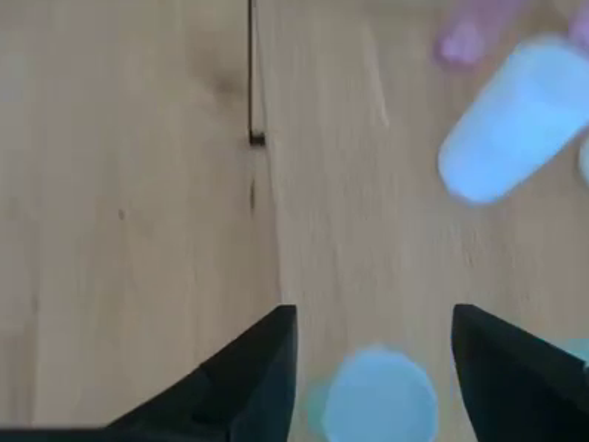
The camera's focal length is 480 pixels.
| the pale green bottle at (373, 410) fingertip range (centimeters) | 2 |
